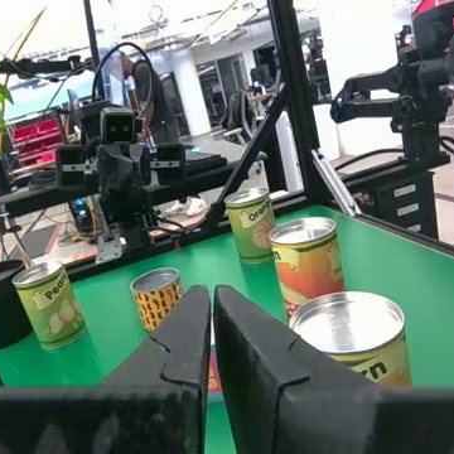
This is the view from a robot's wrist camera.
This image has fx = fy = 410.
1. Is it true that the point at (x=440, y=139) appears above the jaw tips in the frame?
Yes.
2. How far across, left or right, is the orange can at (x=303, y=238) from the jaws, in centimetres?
About 11.6 centimetres to the right, I think.
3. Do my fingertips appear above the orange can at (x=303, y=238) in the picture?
No.
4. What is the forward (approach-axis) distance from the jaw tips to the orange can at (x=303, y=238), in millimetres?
281 millimetres ahead.
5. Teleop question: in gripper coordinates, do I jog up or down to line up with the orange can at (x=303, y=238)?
The gripper should go down.
